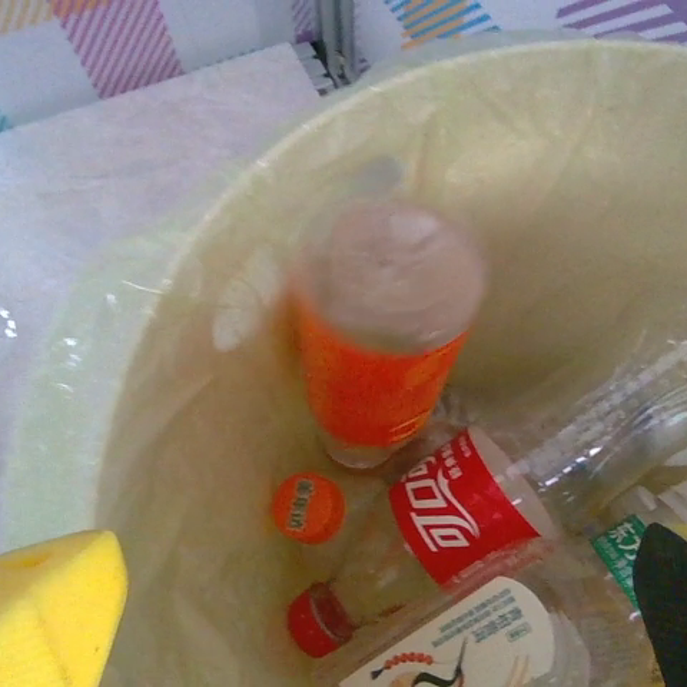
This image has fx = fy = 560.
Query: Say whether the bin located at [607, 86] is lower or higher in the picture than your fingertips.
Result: The bin located at [607, 86] is higher in the picture.
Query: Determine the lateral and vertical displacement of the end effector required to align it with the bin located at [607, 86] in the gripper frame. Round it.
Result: Move 0.07 m right and 0.07 m up.
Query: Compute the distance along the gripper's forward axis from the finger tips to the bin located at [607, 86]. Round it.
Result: About 0.13 m.
